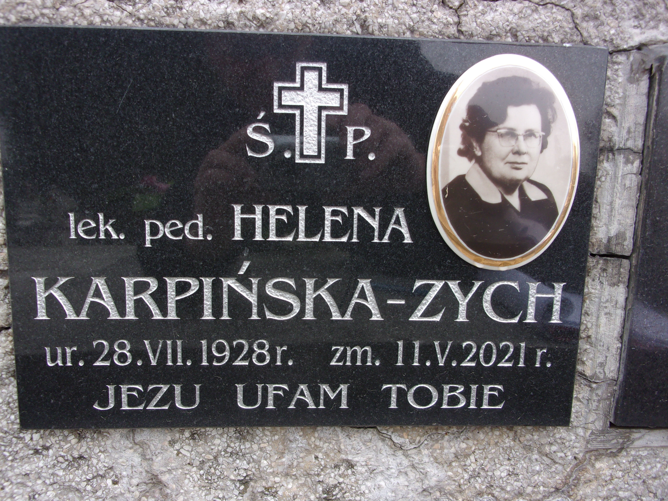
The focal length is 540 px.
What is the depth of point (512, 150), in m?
0.279
